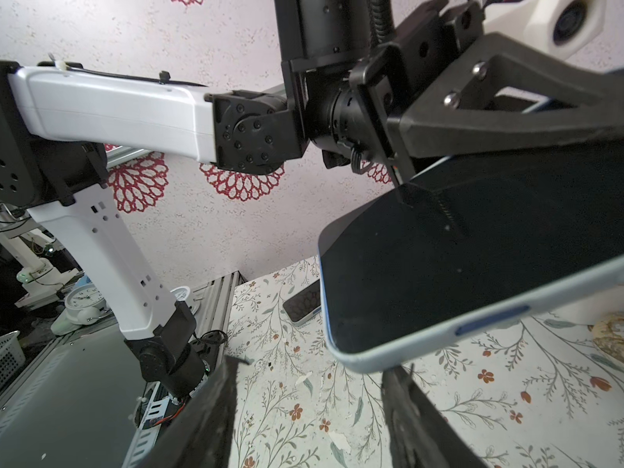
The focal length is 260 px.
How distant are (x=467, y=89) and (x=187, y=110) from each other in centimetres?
19.7

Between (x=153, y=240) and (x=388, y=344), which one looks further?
(x=153, y=240)

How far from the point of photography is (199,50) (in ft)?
1.743

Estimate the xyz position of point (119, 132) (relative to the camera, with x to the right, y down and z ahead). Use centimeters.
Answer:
(-16.9, -8.3, 22.6)

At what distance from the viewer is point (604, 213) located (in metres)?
0.077

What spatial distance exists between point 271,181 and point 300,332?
1.168 feet

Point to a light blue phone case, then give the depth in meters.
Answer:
[465, 323], 0.079 meters

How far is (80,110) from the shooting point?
8.62 inches

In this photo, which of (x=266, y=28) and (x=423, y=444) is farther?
(x=266, y=28)

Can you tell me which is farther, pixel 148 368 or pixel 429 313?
pixel 148 368

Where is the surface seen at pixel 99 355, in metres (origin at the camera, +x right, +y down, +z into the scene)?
(-0.522, 0.277, 0.642)

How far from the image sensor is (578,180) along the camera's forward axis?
8.7 cm

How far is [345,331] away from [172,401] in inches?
18.98

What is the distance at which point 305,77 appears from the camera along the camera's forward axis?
0.627ft

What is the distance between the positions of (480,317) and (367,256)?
0.154 ft

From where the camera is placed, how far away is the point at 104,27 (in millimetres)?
495

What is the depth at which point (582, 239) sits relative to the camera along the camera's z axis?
0.076 meters

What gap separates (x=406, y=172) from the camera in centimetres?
14.3
